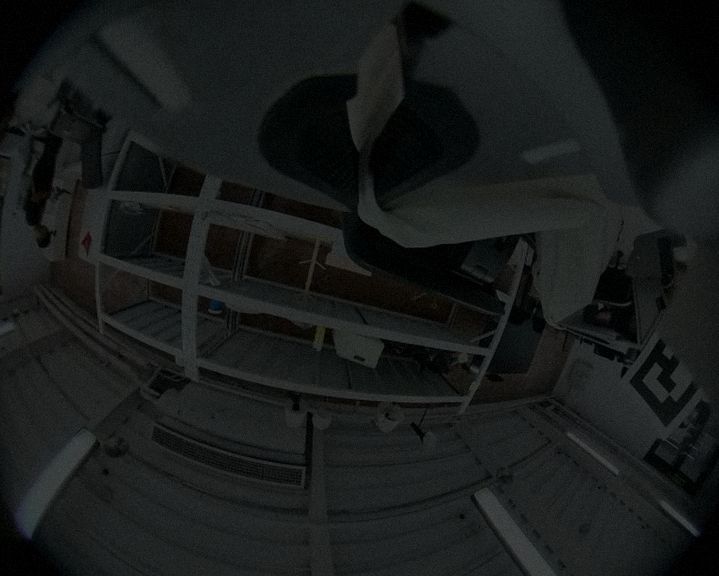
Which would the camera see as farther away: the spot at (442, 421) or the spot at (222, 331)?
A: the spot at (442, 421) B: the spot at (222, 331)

A

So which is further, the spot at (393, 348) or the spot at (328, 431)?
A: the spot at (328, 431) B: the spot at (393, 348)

A

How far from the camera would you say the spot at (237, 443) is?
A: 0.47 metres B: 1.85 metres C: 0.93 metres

C

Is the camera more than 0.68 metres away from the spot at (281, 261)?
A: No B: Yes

B

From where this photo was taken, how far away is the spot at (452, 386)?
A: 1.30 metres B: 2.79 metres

A

